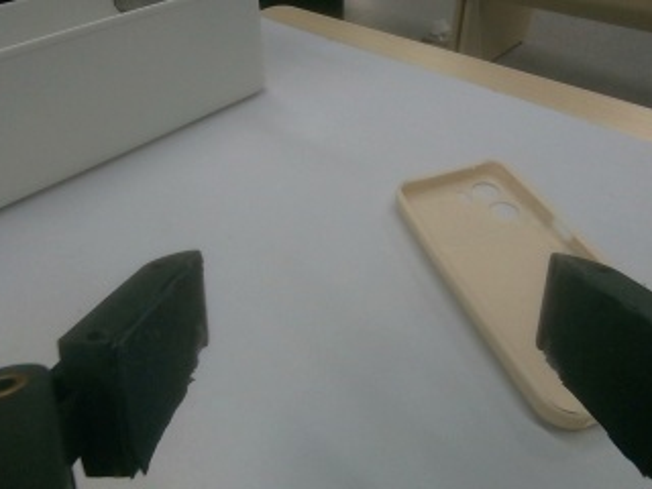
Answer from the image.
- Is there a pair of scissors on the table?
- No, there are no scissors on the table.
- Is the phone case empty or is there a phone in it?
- The phone case is empty.
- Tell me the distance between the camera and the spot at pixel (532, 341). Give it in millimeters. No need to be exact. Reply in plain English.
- The z-distance from the camera to the spot at pixel (532, 341) is 210 mm.
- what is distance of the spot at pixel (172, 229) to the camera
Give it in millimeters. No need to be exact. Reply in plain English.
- Judging by eye, the spot at pixel (172, 229) is 281 mm from the camera.
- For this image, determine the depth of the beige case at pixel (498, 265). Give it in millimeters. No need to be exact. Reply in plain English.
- In camera coordinates, the beige case at pixel (498, 265) has a depth of 244 mm.
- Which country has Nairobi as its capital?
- Nairobi is the capital of Kenya.
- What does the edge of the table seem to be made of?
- The table's edge seems to be made of light-coloured wood.
